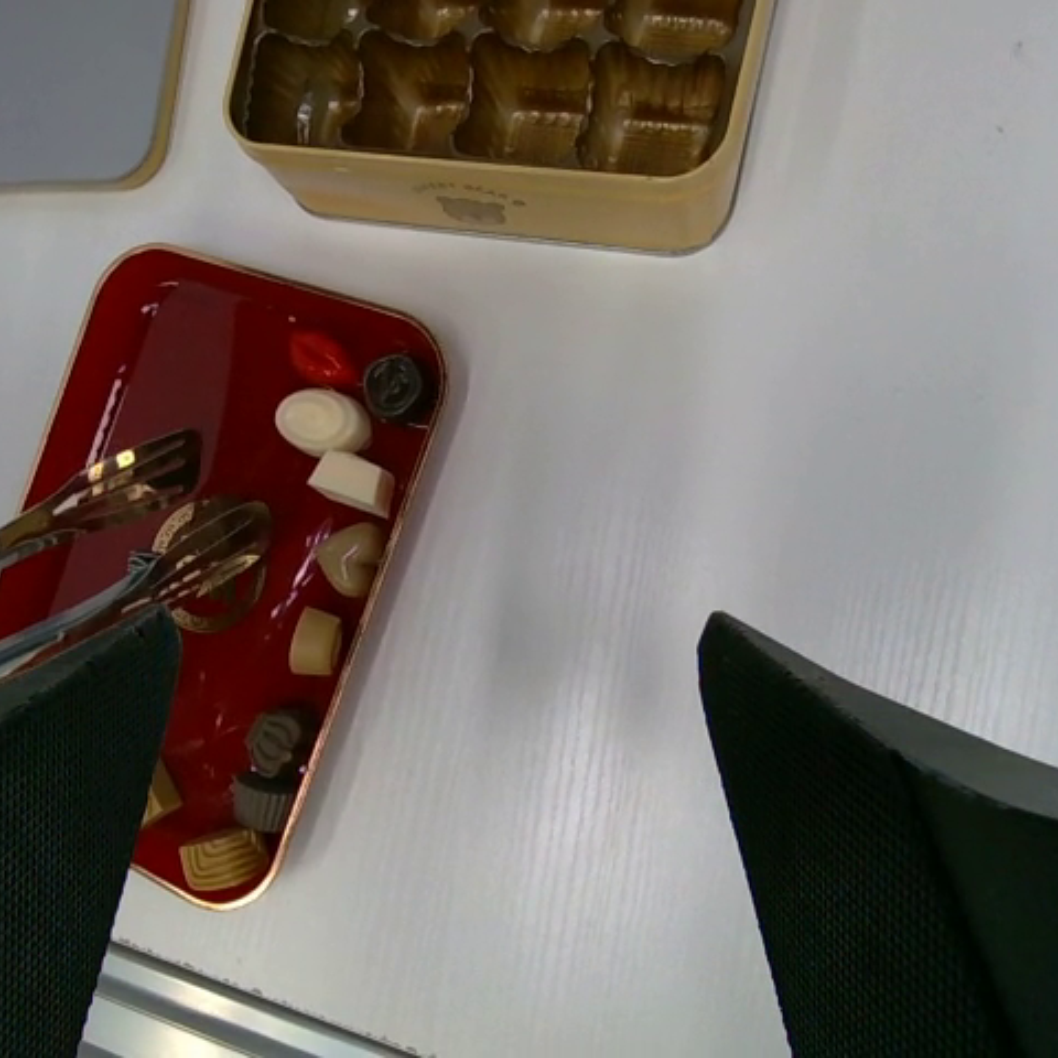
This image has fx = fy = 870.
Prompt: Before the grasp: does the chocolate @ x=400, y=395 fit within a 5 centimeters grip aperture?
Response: Yep.

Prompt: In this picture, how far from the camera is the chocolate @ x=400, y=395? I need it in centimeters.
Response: 32.6 centimeters.

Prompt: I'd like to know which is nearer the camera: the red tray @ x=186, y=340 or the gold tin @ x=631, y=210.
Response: The gold tin.

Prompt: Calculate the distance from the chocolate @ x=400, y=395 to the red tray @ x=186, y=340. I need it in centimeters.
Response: 11.0 centimeters.

